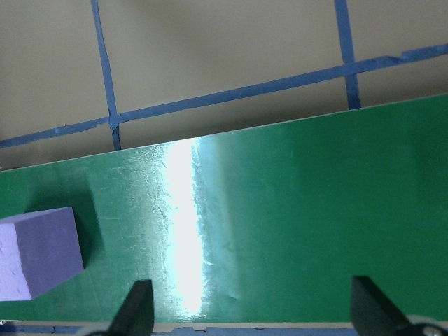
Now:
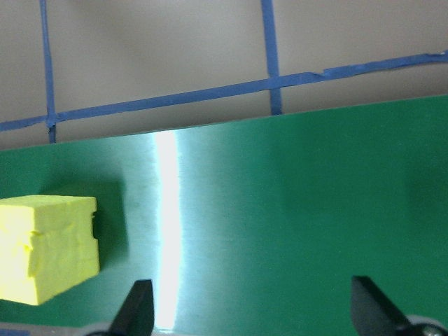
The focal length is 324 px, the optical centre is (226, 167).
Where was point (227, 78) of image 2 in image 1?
[299, 67]
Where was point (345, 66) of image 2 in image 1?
[425, 47]
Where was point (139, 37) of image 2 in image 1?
[201, 31]
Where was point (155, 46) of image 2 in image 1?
[219, 39]
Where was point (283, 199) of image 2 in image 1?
[387, 188]
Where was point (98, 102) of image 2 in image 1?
[162, 100]
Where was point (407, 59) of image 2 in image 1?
out of view
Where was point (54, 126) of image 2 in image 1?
[117, 127]
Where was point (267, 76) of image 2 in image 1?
[342, 63]
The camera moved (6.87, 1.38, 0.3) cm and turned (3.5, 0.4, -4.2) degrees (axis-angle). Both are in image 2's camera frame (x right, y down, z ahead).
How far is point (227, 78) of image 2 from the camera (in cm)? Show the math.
Match in image 1: (299, 67)
Lens distortion: small
Without the rotation = (299, 67) rotated by (-3.5, -0.4, 4.2) degrees = (302, 94)
Parallax in x = 302 − 227 = 75 px
Pixels from centre = 302 − 226 = 76 px
Depth = (focal length × move right − pixels from centre × move ahead) / parallax = (324 × 6.87 − 76 × 0.3) / 75 = (2225.88 − 22.8) / 75 = 2203.08 / 75 = 29.4 cm
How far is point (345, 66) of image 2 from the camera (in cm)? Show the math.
Match in image 1: (425, 47)
Lens distortion: small
Without the rotation = (425, 47) rotated by (-3.5, -0.4, 4.2) degrees = (426, 84)
Parallax in x = 426 − 345 = 81 px
Pixels from centre = 426 − 226 = 200 px
Depth = (focal length × move right − pixels from centre × move ahead) / parallax = (324 × 6.87 − 200 × 0.3) / 81 = (2225.88 − 60) / 81 = 2165.88 / 81 = 26.7 cm
